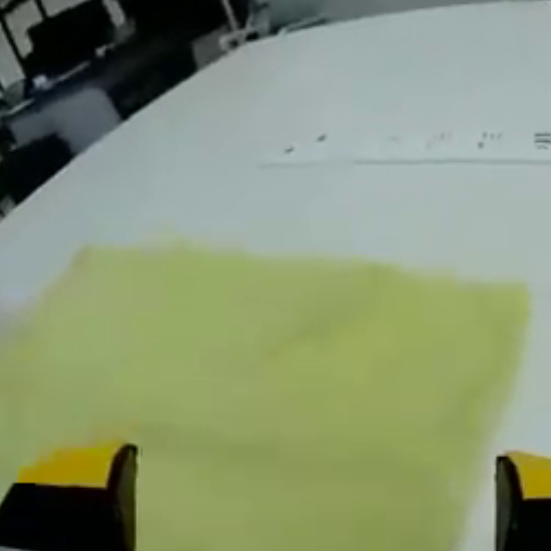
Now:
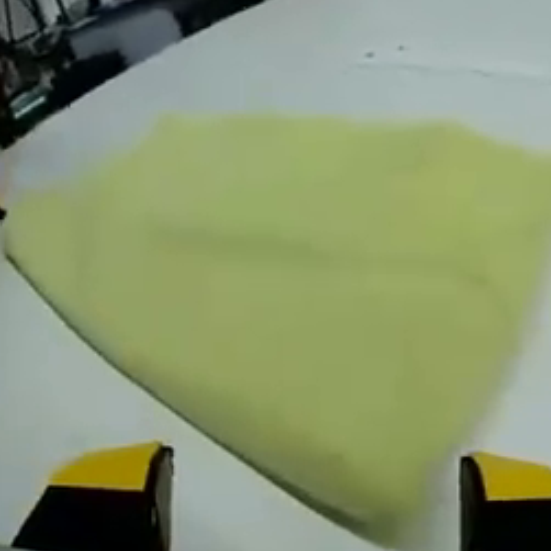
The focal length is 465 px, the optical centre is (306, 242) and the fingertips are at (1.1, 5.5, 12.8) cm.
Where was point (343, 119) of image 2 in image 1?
[261, 250]
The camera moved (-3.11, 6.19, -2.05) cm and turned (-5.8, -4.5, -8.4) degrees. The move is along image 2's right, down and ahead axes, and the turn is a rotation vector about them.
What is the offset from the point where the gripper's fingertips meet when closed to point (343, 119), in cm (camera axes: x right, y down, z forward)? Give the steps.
Same point in image 1: (261, 250)
Lens distortion: small
Without the rotation = (261, 250) rotated by (5.8, 4.5, 8.4) degrees = (300, 199)
Shift in y = 199 - 119 = 80 px
Pixels from centre = 199 - 242 = -43 px
Depth = (focal length * move down - pixels from centre * move ahead) / shift = (465 * 6.19 - (-43) * (-2.05)) / 80 = (2878.35 - 88.15) / 80 = 2790.2 / 80 = 34.9 cm
Right of the camera: about 2.8 cm
Down from the camera: about -9.5 cm
From the fingertips = (right, down, depth) - fingertips = (2.8, -9.5, 34.9) - (1.1, 5.5, 12.8) = (1.7, -15.0, 22.1) cm
Between the fingers? no
